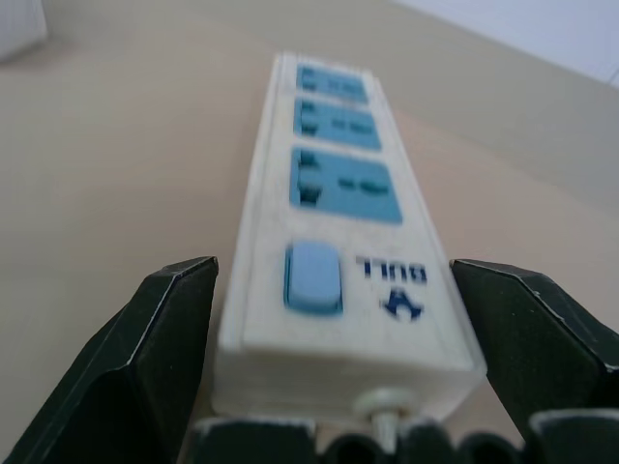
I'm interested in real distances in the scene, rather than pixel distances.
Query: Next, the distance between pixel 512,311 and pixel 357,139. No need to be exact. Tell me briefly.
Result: The distance separating pixel 512,311 and pixel 357,139 is roughly 9 centimeters.
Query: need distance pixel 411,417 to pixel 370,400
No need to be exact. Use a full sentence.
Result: The vector from pixel 411,417 to pixel 370,400 has a length of 1 centimeter.
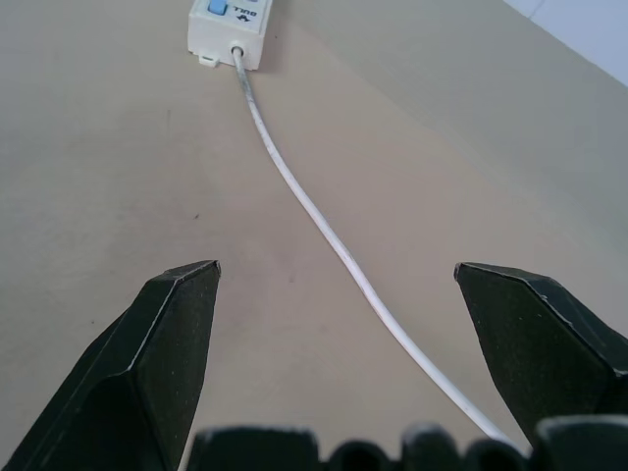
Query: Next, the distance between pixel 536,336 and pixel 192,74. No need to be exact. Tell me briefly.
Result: The distance separating pixel 536,336 and pixel 192,74 is roughly 31 centimeters.
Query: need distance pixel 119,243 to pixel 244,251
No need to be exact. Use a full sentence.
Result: The vector from pixel 119,243 to pixel 244,251 has a length of 7 centimeters.
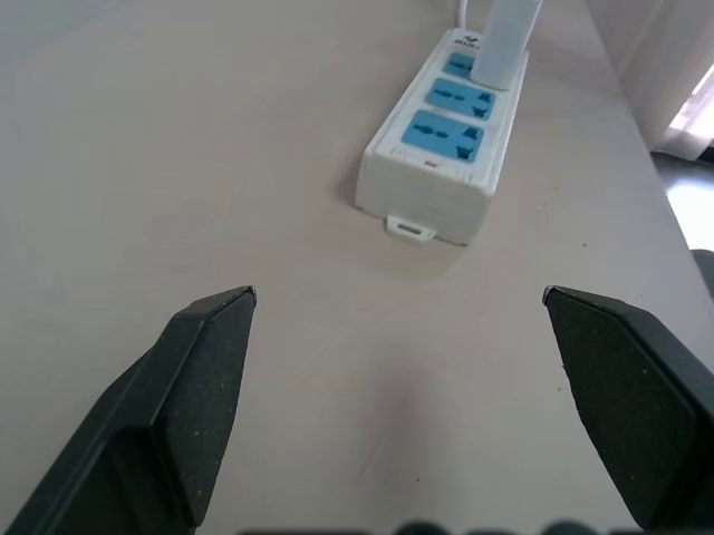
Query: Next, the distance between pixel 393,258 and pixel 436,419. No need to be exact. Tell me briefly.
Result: The distance separating pixel 393,258 and pixel 436,419 is roughly 7 centimeters.
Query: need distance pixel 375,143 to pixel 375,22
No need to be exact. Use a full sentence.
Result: The vector from pixel 375,143 to pixel 375,22 has a length of 23 centimeters.
